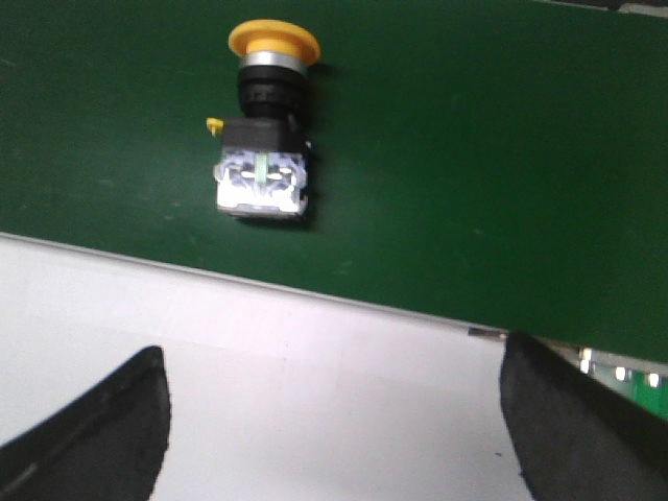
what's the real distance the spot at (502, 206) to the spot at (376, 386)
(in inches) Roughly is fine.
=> 5in
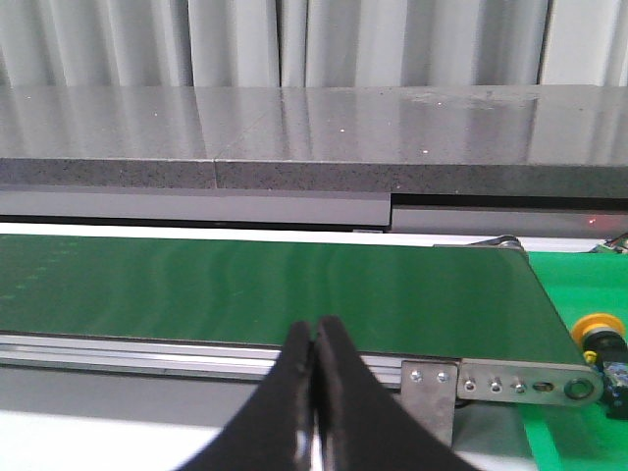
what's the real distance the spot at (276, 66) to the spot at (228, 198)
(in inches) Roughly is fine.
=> 27in
